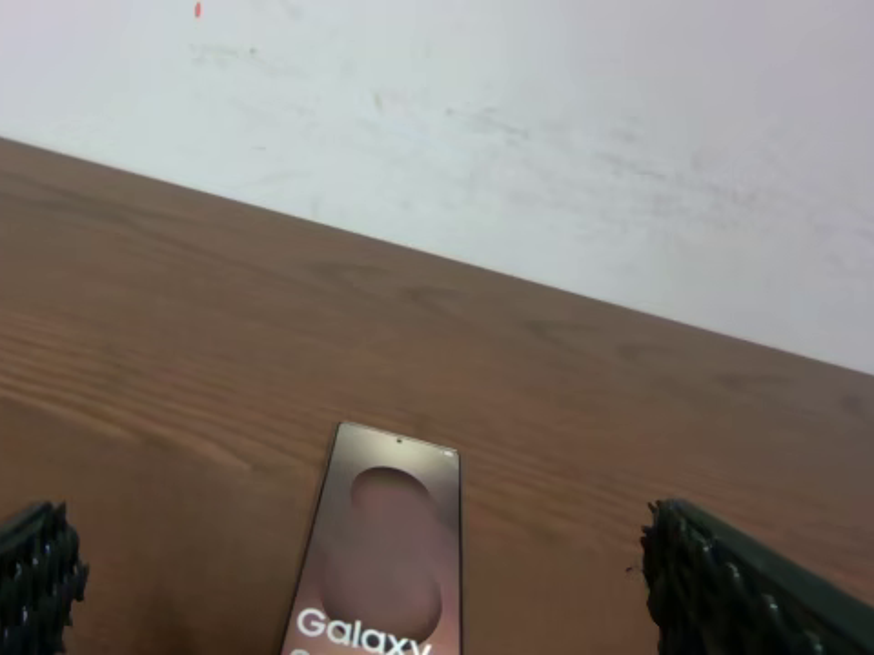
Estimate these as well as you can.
Operator: How far should the fingers shift up or down, in the wrist frame, to be in line with the phone at (x=379, y=583)? A rough figure will do.
Robot: down 15 centimeters
Operator: what's the forward distance to the phone at (x=379, y=583) from the fingertips along the gripper's axis
A rough figure will do.
Robot: about 12 centimeters
Operator: Need the left-right offset of the phone at (x=379, y=583) wrt the fingertips. A rough figure will do.
Robot: right 1 centimeter
